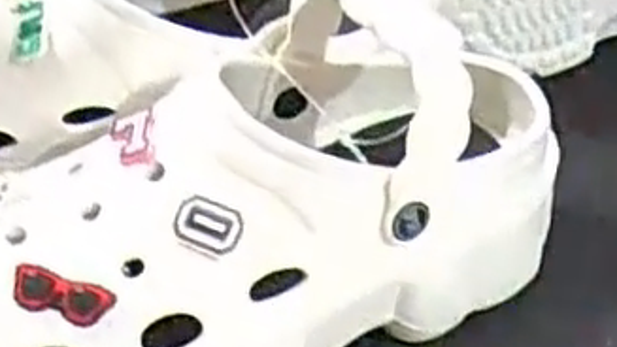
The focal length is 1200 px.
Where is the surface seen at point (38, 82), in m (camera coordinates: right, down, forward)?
(-0.105, -0.036, 0.470)

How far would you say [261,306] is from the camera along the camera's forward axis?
1.344 ft

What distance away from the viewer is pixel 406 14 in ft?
1.391

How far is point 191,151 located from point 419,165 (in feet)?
0.258

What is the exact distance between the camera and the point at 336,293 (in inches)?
16.69

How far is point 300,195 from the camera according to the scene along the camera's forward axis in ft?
1.352

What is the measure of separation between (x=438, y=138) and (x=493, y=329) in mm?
98

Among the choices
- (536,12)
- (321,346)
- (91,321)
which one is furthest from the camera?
(536,12)

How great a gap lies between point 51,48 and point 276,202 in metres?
0.122

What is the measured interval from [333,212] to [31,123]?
0.134m

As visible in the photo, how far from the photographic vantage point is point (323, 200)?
1.359ft

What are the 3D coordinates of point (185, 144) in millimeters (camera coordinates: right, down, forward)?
(-42, -10, 414)

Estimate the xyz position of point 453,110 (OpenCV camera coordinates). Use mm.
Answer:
(50, -22, 412)

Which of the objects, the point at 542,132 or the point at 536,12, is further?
the point at 536,12

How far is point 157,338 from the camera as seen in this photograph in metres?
0.398

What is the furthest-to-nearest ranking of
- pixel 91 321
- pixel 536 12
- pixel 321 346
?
1. pixel 536 12
2. pixel 321 346
3. pixel 91 321

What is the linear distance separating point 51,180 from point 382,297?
0.125 m

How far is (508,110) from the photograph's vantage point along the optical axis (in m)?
0.494

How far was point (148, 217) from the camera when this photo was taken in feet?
1.331

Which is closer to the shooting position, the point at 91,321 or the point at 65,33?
the point at 91,321

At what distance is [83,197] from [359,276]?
100mm

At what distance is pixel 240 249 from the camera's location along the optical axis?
40.4cm
